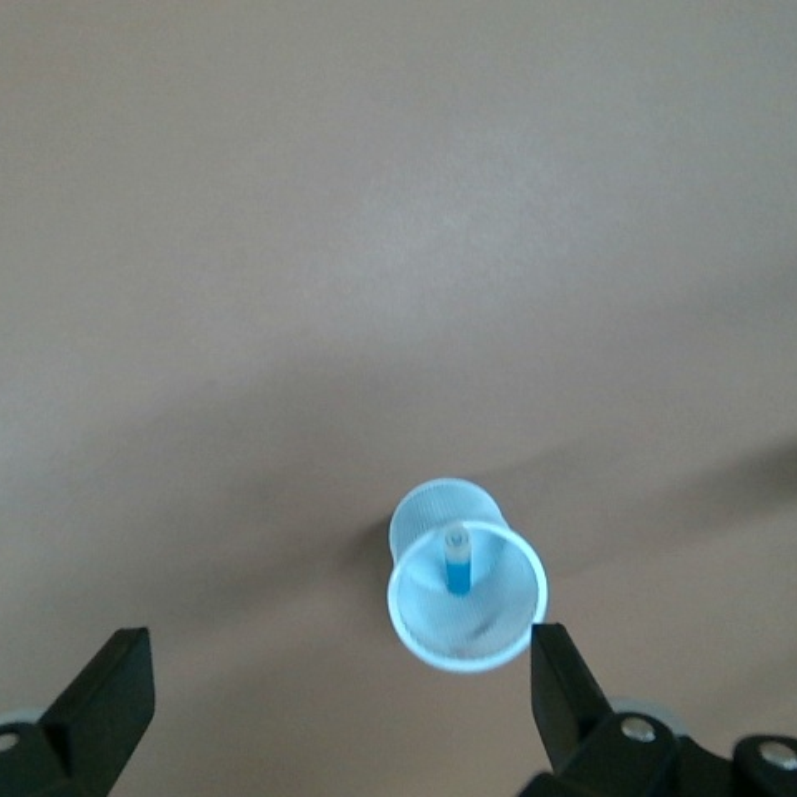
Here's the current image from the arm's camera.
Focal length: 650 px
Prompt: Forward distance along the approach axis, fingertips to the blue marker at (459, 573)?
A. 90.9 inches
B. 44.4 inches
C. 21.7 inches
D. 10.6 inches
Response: D

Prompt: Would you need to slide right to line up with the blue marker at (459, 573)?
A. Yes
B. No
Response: A

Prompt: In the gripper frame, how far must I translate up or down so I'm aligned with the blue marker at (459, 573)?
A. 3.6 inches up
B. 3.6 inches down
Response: B

